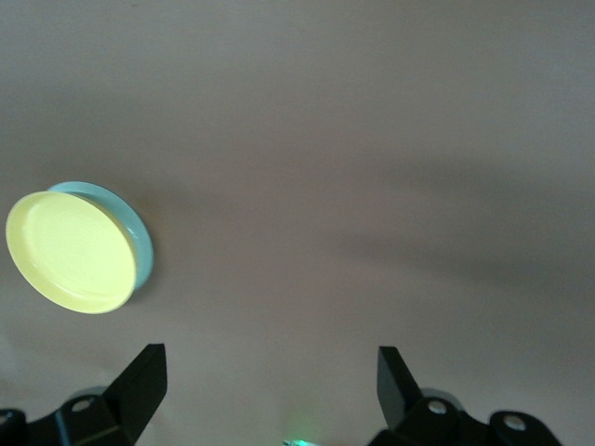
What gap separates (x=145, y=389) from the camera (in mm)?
128

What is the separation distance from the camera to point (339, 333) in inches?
20.37

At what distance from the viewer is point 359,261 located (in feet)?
1.544

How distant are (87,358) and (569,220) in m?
0.741

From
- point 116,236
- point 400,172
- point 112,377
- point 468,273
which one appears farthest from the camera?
point 112,377

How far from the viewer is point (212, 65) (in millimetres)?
404

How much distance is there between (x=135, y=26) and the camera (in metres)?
0.400

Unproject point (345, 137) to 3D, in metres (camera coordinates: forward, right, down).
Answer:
(0.413, 0.052, -0.101)

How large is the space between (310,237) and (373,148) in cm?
13.7

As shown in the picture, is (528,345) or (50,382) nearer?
(528,345)

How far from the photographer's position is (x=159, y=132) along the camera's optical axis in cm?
44.3

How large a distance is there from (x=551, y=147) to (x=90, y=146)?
551 millimetres

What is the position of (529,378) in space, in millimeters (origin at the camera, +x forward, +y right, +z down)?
(503, 324, 218)

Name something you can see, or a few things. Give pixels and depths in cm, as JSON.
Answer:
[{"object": "yellow plate", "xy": [69, 251], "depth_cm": 51.5}]

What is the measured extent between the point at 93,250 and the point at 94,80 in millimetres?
230

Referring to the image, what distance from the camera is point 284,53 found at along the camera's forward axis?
38.9cm

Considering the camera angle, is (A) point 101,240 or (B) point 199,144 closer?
(B) point 199,144

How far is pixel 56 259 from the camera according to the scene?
52.2 centimetres
